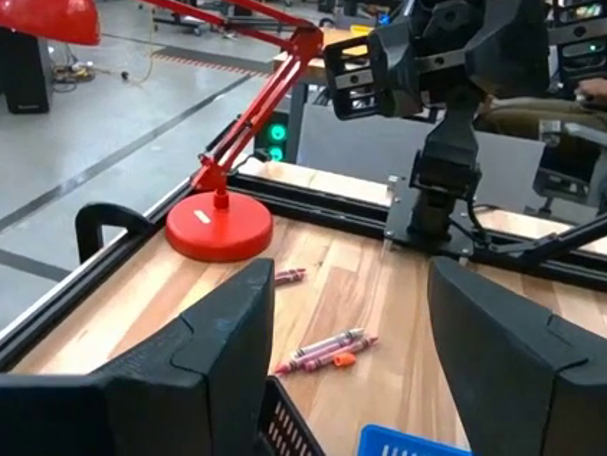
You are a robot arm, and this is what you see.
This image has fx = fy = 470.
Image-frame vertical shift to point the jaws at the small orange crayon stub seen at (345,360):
down
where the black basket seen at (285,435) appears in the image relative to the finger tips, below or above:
below
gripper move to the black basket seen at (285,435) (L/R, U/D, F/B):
left 3 cm, down 25 cm, forward 19 cm
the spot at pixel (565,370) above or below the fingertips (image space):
below
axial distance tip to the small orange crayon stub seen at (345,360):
30 cm
